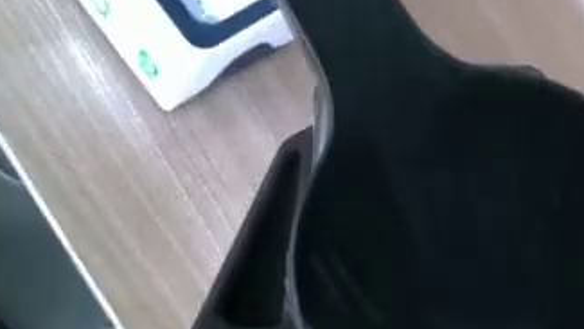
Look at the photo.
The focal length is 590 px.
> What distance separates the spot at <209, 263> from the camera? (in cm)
About 34.1 centimetres.
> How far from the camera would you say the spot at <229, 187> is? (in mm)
It's about 358 millimetres away.
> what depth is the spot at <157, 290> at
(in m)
Close to 0.329 metres.
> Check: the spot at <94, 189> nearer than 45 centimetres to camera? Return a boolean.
true
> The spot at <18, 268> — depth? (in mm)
The depth is 954 millimetres.
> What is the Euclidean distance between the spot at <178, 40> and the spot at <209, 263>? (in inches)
Estimated: 4.9 inches.
